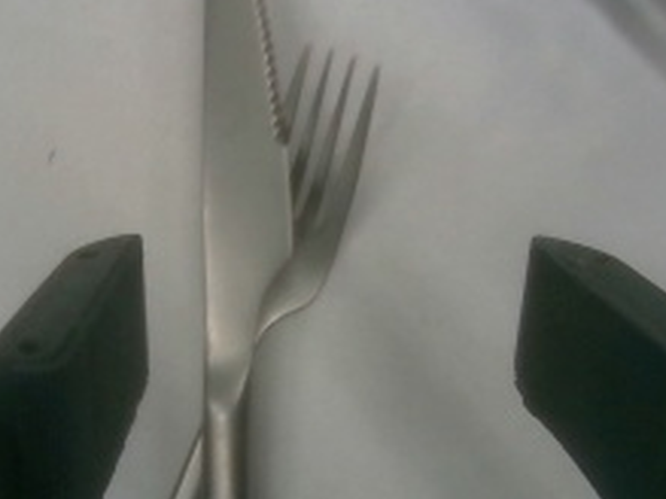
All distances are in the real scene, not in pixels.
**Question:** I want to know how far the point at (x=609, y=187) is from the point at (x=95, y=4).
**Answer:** Roughly 14.2 centimeters in a straight line.

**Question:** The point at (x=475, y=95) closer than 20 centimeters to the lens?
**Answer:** yes

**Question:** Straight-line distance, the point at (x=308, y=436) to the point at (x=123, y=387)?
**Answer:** My estimate is 7.7 centimeters.

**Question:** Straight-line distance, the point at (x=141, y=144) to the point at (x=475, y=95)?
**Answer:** ~8.6 centimeters

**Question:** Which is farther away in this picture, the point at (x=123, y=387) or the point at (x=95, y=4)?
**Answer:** That's the point at (x=95, y=4).

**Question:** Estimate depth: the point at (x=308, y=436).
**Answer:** The point at (x=308, y=436) sits about 15.7 centimeters away.

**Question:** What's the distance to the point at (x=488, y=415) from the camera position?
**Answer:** Around 15.7 centimeters.

